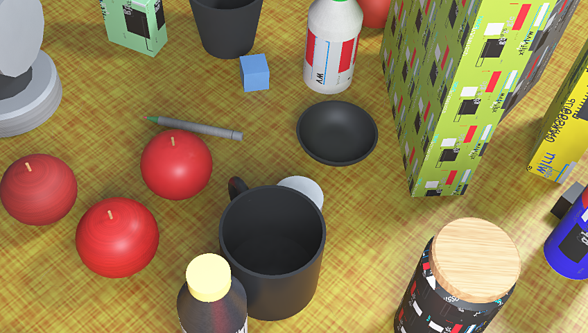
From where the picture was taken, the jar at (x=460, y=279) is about 45 centimeters away.
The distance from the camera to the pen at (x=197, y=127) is 69 centimeters.
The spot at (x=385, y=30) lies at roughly 75 centimeters from the camera.
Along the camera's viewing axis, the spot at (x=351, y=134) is 70 centimeters out.
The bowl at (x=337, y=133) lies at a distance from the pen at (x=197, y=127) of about 15 centimeters.
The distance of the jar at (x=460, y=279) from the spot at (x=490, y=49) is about 18 centimeters.
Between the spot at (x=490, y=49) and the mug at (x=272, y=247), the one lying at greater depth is the mug at (x=272, y=247).
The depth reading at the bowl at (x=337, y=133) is 70 centimeters.
